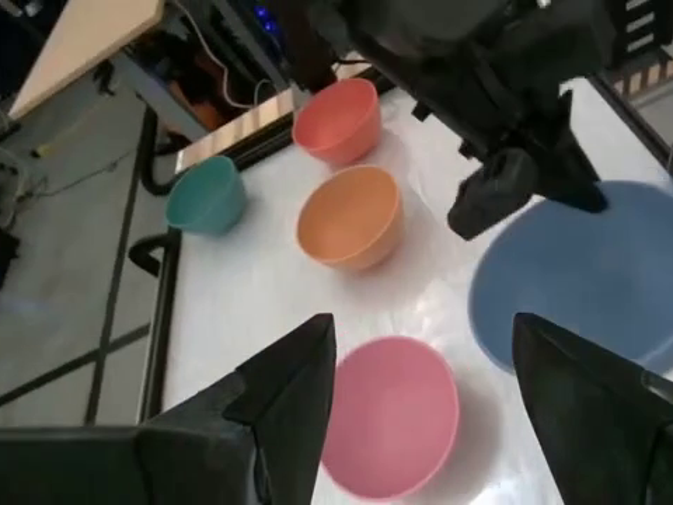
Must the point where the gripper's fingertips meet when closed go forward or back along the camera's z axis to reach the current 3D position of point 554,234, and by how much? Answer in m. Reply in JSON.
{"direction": "forward", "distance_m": 0.202}

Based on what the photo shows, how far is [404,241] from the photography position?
2.031 ft

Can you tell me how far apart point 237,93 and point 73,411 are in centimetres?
168.7

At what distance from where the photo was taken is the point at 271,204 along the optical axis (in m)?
0.81

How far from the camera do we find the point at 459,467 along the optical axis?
1.394ft

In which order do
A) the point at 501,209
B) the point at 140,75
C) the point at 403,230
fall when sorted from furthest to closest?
1. the point at 140,75
2. the point at 403,230
3. the point at 501,209

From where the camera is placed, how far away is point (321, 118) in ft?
2.59

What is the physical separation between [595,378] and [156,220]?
267.7cm

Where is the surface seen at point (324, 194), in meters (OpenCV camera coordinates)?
(-0.015, -0.082, 0.645)

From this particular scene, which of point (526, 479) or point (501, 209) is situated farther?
point (526, 479)

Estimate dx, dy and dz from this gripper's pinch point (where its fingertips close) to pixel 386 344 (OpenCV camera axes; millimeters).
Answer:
(30, 72, 344)

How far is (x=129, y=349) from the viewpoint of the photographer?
79.71 inches

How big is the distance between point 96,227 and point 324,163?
8.046 feet

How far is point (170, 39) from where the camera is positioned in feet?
7.51

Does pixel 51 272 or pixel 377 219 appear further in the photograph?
pixel 51 272

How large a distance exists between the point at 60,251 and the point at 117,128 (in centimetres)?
118.5

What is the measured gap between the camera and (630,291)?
10.55 inches

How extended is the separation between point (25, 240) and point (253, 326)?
315.3 centimetres

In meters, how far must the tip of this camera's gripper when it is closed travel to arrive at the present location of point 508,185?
0.16

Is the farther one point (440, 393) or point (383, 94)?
point (383, 94)

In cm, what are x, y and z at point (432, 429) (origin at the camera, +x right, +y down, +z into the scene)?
(9.2, 16.9, 42.4)

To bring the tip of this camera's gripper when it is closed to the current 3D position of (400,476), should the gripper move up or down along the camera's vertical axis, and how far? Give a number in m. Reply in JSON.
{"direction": "down", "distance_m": 0.190}

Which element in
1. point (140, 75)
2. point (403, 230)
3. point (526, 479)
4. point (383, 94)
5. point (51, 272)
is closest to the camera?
point (526, 479)

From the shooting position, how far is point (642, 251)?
266mm

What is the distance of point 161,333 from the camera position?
0.74m

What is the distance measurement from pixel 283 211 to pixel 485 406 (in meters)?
0.47

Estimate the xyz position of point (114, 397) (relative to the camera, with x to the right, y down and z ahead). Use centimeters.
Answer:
(-88.3, 58.2, 189.8)
